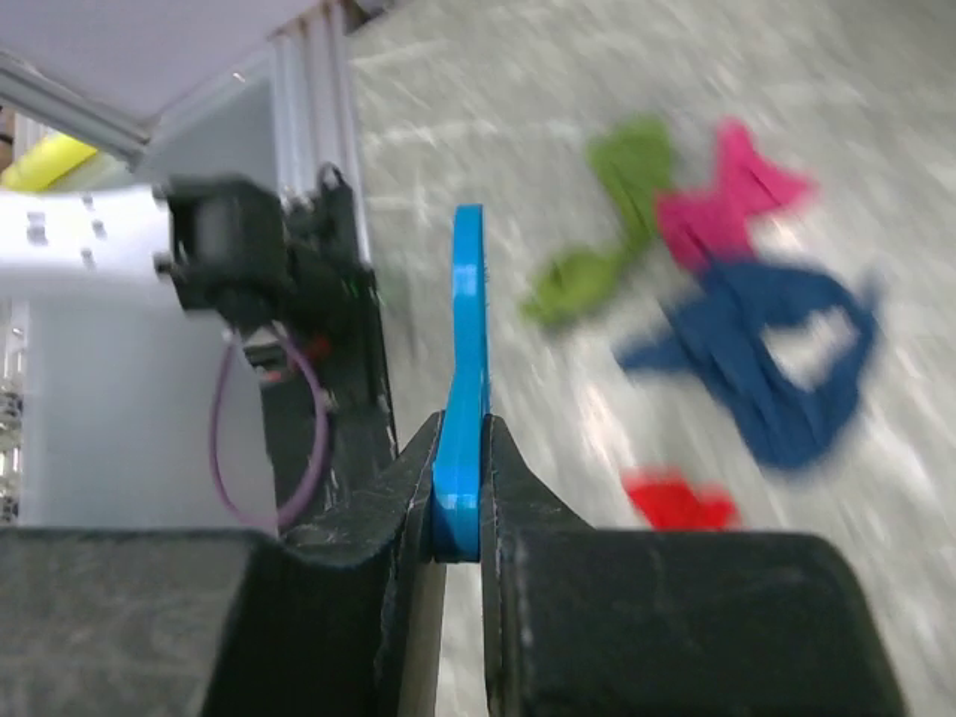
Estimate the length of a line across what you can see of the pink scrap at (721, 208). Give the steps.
True size ≈ 7.9 cm
Edges: (676, 261), (765, 158)
Apparent size = √((765 − 676)² + (261 − 158)²) = 136 px
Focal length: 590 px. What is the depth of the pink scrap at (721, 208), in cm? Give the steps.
Distance from the camera = focal length × true size / apparent size = 590 × 7.9 / 136 = 34.3 cm
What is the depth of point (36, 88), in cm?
57.1
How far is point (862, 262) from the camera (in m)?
0.321
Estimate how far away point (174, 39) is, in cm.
56.4
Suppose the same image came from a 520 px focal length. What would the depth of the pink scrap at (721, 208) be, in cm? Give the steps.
Distance from the camera = focal length × true size / apparent size = 520 × 7.9 / 136 = 30.2 cm
